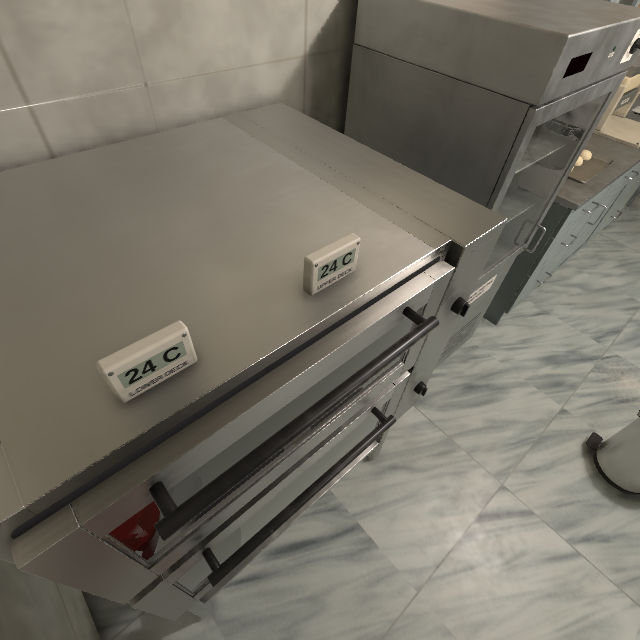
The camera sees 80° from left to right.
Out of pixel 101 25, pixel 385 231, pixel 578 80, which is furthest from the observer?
pixel 578 80

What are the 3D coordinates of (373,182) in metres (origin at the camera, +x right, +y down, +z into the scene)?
(0.121, -0.310, 0.859)

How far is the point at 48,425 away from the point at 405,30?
1.231 meters

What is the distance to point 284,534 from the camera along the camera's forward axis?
5.037 ft

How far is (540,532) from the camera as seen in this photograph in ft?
5.231

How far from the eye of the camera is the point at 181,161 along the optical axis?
2.868 feet

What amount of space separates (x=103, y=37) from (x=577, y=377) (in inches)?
98.54

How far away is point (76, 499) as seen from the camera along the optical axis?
425 millimetres

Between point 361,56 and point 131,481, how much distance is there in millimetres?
1304

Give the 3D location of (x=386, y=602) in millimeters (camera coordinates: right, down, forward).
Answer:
(246, 1043, 1406)

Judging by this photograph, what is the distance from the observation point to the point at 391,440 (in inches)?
71.97

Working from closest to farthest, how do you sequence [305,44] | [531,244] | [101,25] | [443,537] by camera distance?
[101,25]
[305,44]
[443,537]
[531,244]

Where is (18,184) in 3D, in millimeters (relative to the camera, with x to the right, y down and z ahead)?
(-612, -275, 772)

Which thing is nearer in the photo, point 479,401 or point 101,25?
point 101,25

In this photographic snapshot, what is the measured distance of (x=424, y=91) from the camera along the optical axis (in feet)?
3.570

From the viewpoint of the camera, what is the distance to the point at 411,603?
1.408m

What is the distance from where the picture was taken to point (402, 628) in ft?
4.456

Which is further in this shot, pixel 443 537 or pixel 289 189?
pixel 443 537

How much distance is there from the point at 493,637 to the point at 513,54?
1.818 meters

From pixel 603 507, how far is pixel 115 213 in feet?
7.072

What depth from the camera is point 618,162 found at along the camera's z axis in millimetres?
2038

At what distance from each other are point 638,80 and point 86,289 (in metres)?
3.058

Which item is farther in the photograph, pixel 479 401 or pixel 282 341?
pixel 479 401
